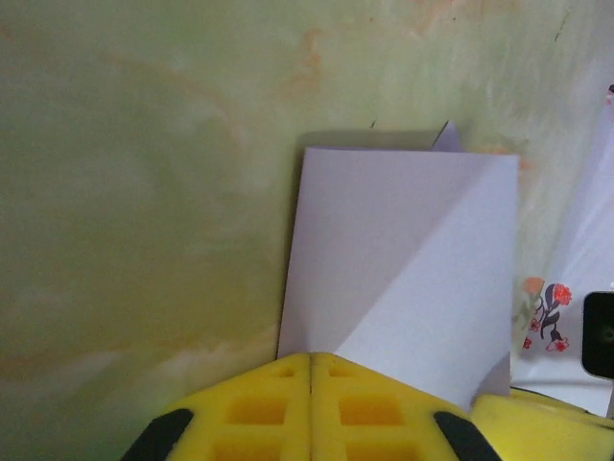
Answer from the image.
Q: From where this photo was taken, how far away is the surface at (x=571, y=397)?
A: About 55.5 centimeters from the camera.
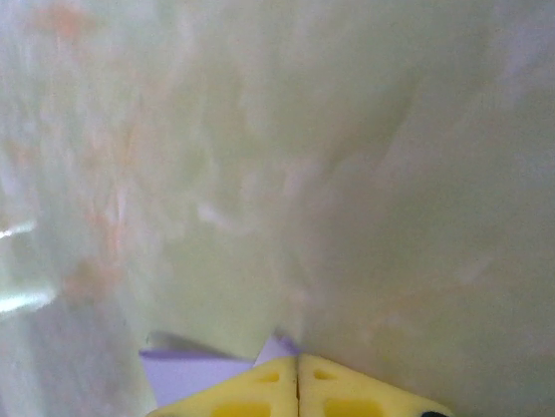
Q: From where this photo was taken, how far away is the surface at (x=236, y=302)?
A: About 10.6 centimeters from the camera.
